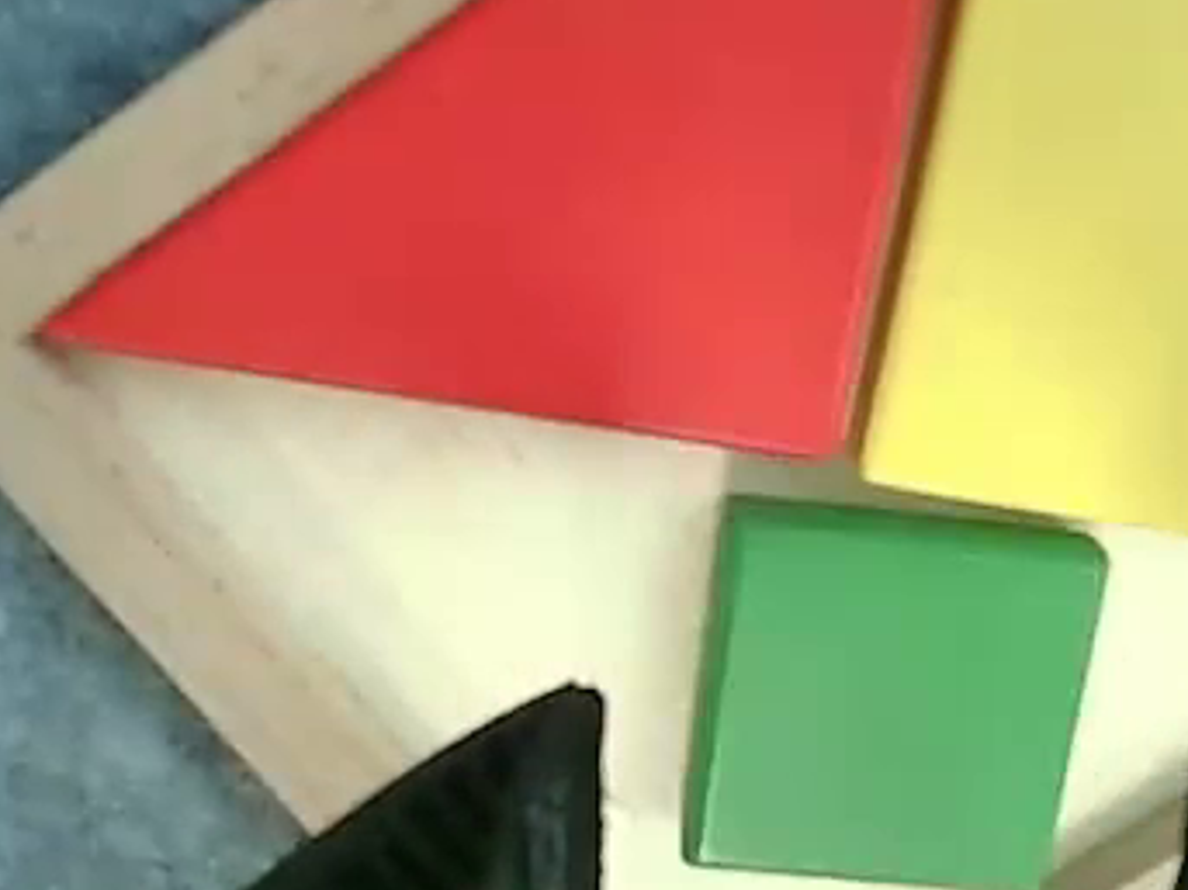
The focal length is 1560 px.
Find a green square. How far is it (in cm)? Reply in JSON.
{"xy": [895, 694], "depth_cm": 14.1}
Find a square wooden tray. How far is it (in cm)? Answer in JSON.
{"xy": [268, 687], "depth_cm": 14.1}
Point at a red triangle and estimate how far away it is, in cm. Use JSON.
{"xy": [614, 167], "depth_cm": 12.8}
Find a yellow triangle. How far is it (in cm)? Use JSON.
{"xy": [1148, 271], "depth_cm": 13.3}
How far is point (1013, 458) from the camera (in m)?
0.136
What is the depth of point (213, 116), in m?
0.125
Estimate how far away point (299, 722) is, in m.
0.142
